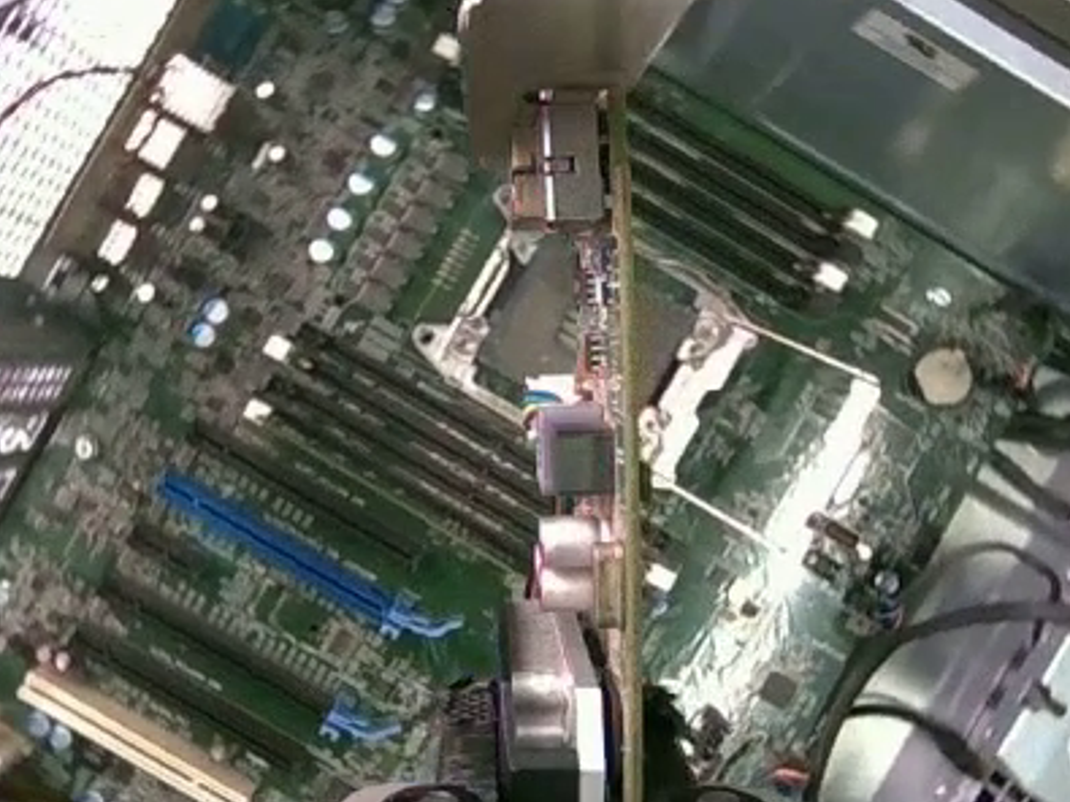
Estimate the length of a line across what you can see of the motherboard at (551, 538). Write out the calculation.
Actual span ≈ 29.4 cm
Opposite edges: (70, 274), (825, 688)
Span in pixels = √((825 − 70)² + (688 − 274)²) = 861 px
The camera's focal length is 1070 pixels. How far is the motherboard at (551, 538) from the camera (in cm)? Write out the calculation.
Depth = focal length × actual span / span in pixels = 1070 × 29.4 / 861 = 36.5 cm
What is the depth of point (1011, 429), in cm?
37.7
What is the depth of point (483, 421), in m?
0.37
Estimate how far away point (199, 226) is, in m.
0.36
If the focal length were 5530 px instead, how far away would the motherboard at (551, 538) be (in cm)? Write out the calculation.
Depth = focal length × actual span / span in pixels = 5530 × 29.4 / 861 = 188.8 cm
